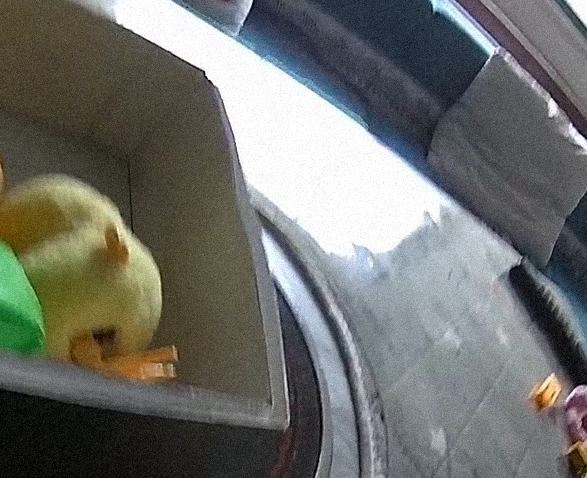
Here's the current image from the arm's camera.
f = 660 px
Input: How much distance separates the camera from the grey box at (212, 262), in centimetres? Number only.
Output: 24.4
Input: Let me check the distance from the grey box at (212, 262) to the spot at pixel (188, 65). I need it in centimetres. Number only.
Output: 10.7
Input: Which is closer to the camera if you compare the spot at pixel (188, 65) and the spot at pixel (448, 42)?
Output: spot at pixel (188, 65)
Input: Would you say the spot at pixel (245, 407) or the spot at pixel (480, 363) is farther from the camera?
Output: spot at pixel (480, 363)
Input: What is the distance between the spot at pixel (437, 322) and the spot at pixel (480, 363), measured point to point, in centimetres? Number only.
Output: 5.2
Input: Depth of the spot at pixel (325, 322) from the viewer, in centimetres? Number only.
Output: 37.2
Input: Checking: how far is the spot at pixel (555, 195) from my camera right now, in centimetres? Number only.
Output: 205.3
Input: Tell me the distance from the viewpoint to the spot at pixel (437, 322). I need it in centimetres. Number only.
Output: 47.4
